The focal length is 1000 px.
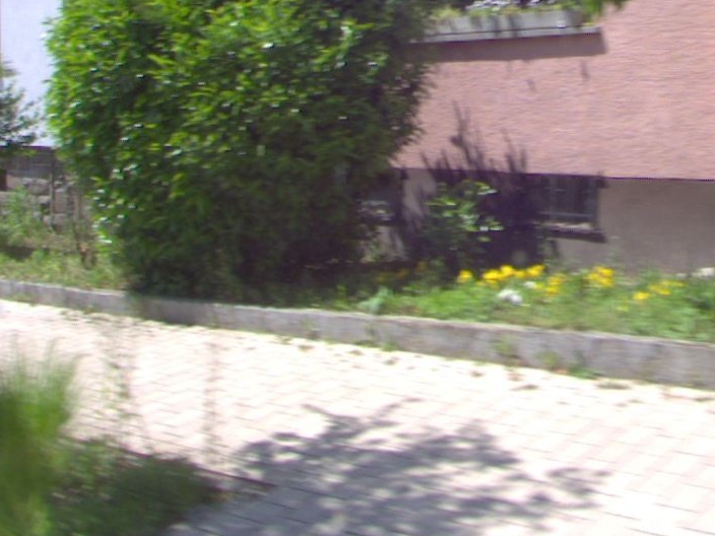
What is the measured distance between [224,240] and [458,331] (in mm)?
2407

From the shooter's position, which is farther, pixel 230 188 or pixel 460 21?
pixel 460 21

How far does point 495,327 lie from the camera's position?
6.08 metres

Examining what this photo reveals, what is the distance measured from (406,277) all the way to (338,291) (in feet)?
1.71

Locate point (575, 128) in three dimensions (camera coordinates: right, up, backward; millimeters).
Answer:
(1892, 1153, -8430)

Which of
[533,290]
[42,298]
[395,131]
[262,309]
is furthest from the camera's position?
[42,298]

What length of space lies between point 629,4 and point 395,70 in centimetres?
258

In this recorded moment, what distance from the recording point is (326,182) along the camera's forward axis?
7.40m

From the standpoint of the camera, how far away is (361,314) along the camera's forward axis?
22.4 ft

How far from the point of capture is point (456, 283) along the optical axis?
7454mm

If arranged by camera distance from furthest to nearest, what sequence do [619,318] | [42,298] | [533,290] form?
[42,298] → [533,290] → [619,318]

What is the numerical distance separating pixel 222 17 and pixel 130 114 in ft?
3.25

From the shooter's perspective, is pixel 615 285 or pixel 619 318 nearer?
pixel 619 318

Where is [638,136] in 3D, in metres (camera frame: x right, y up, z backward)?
(2.33, 1.03, -8.00)

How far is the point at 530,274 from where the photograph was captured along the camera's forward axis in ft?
24.3

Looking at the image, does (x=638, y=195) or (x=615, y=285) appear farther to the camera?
(x=638, y=195)

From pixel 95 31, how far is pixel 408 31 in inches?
93.3

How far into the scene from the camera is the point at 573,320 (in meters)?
5.76

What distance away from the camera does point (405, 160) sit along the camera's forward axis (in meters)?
9.76

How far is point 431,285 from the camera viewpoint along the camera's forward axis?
23.3 ft

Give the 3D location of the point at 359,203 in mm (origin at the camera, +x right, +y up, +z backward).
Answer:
(24, 503, -8170)

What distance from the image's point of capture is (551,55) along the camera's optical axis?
8528 mm

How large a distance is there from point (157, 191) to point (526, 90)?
3.31m
